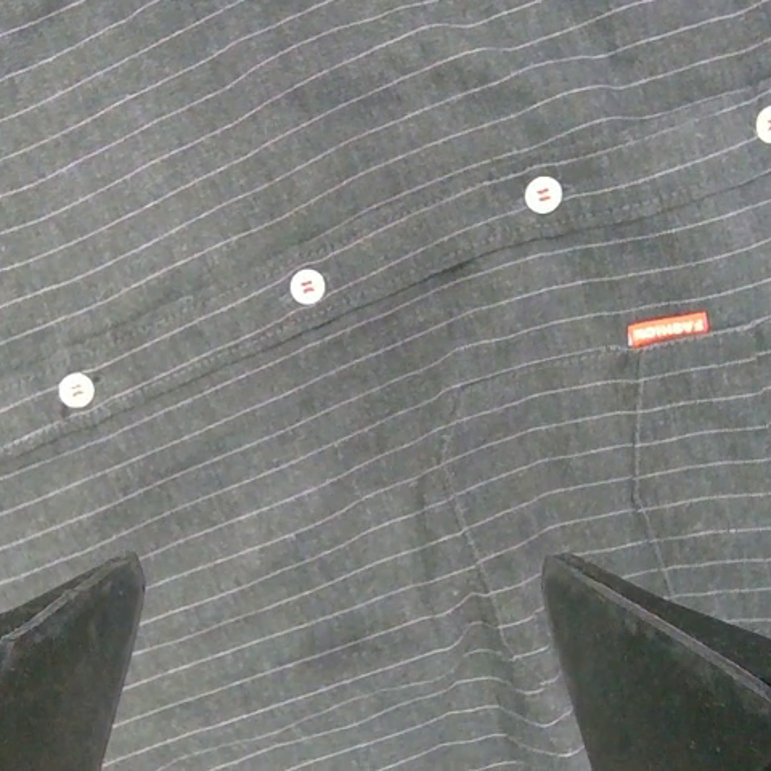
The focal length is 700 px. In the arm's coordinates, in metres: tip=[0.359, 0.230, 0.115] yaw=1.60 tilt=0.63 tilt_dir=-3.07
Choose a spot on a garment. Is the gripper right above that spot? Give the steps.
Garment: at (7, 196)
Where the gripper would land: (352, 467)
Error right in the picture ~ -0.119 m
Error up in the picture ~ 0.096 m
Picture right, in the arm's axes = (cos(yaw), sin(yaw)) = (cos(1.60), sin(1.60)) = (-0.029, 1.000)
Picture up, in the arm's axes = (-sin(yaw), cos(yaw)) = (-1.000, -0.029)
Move = error right * picture right + error up * picture up = -0.119 * (-0.029, 1.000) + 0.096 * (-1.000, -0.029) = (-0.093, -0.122) m
New position = tip + move = (0.359, 0.230) + (-0.093, -0.122) = (0.266, 0.108) m
Distance to move = sqrt((-0.093)**2 + (-0.122)**2) = 0.153 m
Lined up (within 0.02 m)? 0.153 >= 0.02, so no
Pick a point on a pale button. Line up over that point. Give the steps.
Pale button: at (546, 191)
Where the gripper would land: (352, 467)
Error right in the picture ~ 0.066 m
Error up in the picture ~ 0.094 m
Picture right, in the arm's axes = (cos(yaw), sin(yaw)) = (cos(1.60), sin(1.60)) = (-0.029, 1.000)
Picture up, in the arm's axes = (-sin(yaw), cos(yaw)) = (-1.000, -0.029)
Move = error right * picture right + error up * picture up = 0.066 * (-0.029, 1.000) + 0.094 * (-1.000, -0.029) = (-0.096, 0.063) m
New position = tip + move = (0.359, 0.230) + (-0.096, 0.063) = (0.263, 0.293) m
Distance to move = sqrt((-0.096)**2 + 0.063**2) = 0.115 m
Lined up before the move (within 0.02 m)? 0.115 >= 0.02, so no
